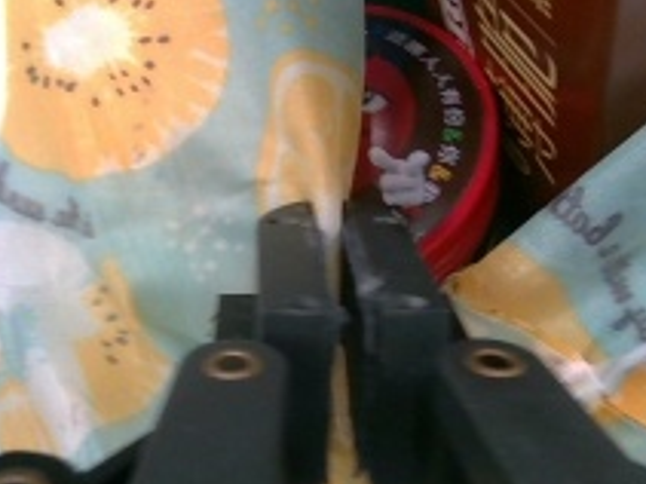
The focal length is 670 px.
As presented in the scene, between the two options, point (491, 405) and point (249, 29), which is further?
point (249, 29)

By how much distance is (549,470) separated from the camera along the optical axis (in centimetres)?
5.8

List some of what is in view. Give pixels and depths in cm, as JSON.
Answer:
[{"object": "round red tin", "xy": [420, 148], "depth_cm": 10.7}]

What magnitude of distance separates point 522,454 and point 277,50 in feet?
0.210

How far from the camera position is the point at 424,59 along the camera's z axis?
4.95 inches

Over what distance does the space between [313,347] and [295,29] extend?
0.047 m

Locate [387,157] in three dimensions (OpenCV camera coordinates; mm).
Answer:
(10, -13, 101)

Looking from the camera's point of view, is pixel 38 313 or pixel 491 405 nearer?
pixel 491 405

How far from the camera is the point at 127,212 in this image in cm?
10.2

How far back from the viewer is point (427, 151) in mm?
115

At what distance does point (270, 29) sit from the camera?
0.096 metres

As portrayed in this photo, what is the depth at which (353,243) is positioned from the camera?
0.296 ft

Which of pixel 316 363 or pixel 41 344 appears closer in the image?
pixel 316 363

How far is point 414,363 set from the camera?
0.077m

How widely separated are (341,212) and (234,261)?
0.058 ft

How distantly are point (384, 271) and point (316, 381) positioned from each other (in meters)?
0.016

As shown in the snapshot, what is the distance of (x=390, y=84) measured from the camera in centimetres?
12.2

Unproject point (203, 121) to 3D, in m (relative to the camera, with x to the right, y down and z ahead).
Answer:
(-0.018, -0.018, 0.098)
